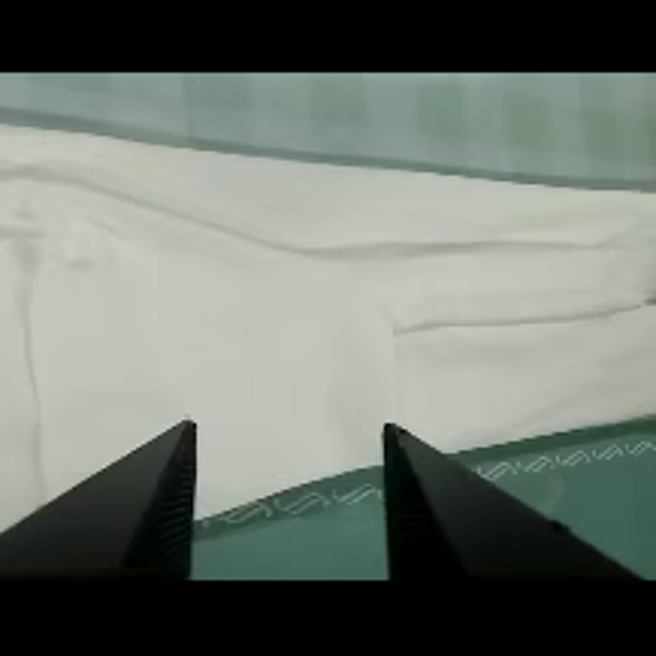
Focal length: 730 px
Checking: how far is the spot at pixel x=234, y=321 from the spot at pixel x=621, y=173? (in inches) Roughly 13.4 inches.
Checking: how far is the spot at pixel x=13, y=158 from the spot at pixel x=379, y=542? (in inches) Roughly 10.8 inches.
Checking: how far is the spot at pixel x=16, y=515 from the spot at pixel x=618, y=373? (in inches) Roughly 15.9 inches.
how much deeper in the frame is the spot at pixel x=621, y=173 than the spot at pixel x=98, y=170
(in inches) About 8.0 inches.
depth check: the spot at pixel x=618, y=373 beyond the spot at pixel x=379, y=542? yes
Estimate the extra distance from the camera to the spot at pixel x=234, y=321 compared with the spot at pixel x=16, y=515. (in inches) Roughly 2.6 inches.
